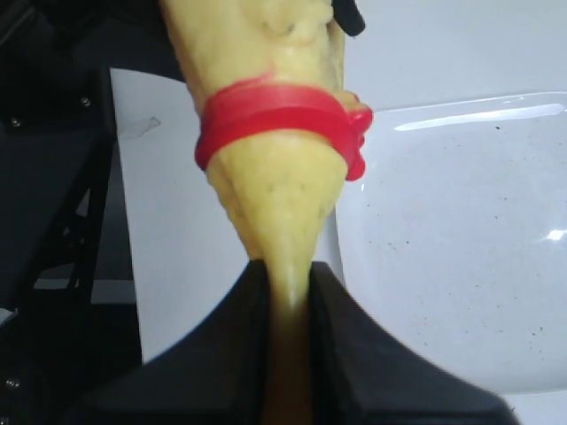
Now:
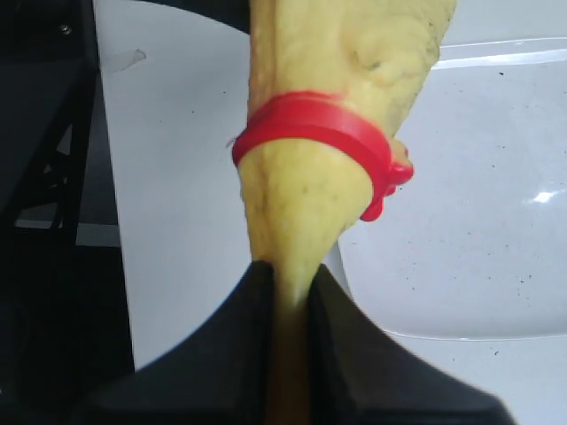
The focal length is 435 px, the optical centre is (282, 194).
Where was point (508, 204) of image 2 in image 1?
[513, 254]
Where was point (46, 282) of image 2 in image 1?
[61, 342]
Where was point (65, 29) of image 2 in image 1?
[85, 102]
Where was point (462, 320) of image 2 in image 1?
[475, 375]
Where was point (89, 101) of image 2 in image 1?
[107, 166]
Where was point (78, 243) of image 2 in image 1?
[93, 301]
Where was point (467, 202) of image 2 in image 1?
[473, 253]
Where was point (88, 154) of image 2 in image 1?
[104, 215]
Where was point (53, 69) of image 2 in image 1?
[74, 139]
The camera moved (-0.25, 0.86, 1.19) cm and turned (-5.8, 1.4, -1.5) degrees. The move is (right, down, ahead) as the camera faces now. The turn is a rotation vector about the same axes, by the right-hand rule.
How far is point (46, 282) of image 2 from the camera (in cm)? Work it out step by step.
Same point in image 1: (61, 342)
Lens distortion: small
With the camera's turn undone = (61, 342) rotated by (5.8, -1.4, 1.5) degrees = (51, 290)
Parallax in y = 290 - 282 = 8 px, too small to triangulate
Estimated depth ≈ 34.0 cm
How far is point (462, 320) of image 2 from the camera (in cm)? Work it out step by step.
Same point in image 1: (475, 375)
Lens distortion: small
With the camera's turn undone = (475, 375) rotated by (5.8, -1.4, 1.5) degrees = (452, 328)
Parallax in x = 452 - 462 = -10 px
Pixels from centre = 452 - 282 = 170 px
Depth = (focal length × move right - pixels from centre × move ahead) / parallax = (435 × (-0.25) - 170 × 1.19) / (-10) = (-108.75 - 202.3) / (-10) = -311.05 / (-10) = 31.1 cm
